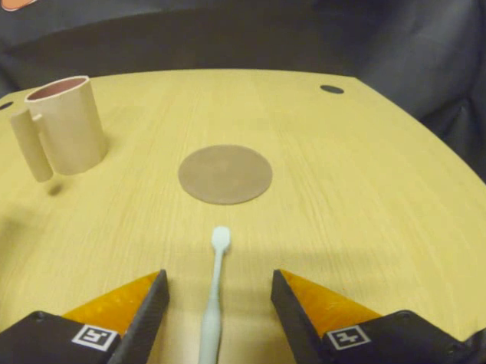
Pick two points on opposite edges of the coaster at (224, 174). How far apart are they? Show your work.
Actual size ~ 9.2 cm
Edge pixels: (178, 174), (272, 174)
Size in pixels = 272 - 178 = 94 px
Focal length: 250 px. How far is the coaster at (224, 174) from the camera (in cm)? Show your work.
Depth = focal length * actual size / size in pixels = 250 * 9.2 / 94 = 24.5 cm
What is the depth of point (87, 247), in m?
0.163
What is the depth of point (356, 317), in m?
0.077
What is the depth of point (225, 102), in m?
0.398
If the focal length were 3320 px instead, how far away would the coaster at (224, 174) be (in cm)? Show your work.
Depth = focal length * actual size / size in pixels = 3320 * 9.2 / 94 = 324.9 cm
